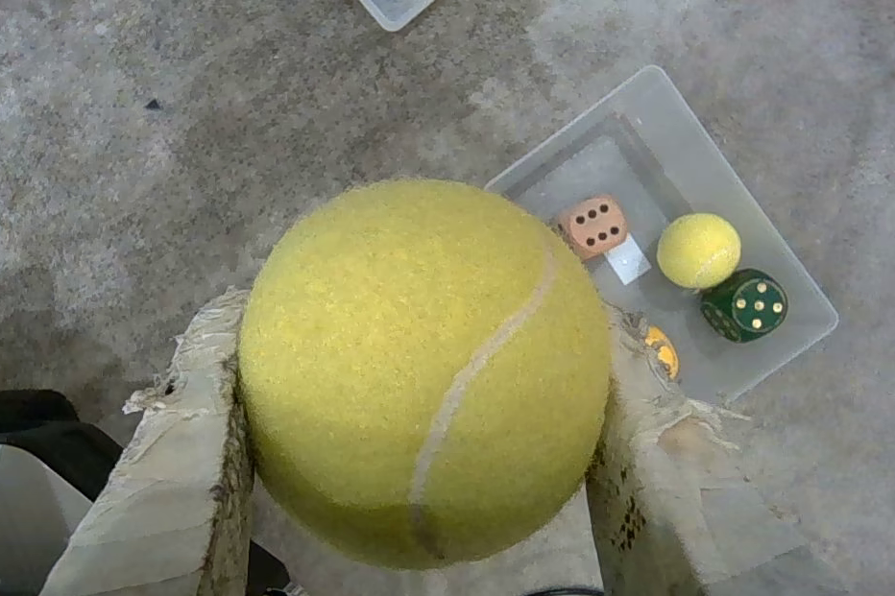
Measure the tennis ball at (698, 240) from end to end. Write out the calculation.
True size ≈ 6.5 cm
Opposite edges: (698, 213), (698, 288)
Apparent size = 288 − 213 = 75 px
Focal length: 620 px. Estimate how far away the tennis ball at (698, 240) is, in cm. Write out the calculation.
Distance = focal length × true size ÷ apparent size = 620 × 6.5 ÷ 75 = 53.7 cm
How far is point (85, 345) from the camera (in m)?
0.612
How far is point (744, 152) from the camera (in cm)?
56.9
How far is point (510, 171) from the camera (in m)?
0.572
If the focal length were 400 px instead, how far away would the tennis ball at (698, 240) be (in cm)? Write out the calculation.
Distance = focal length × true size ÷ apparent size = 400 × 6.5 ÷ 75 = 34.7 cm
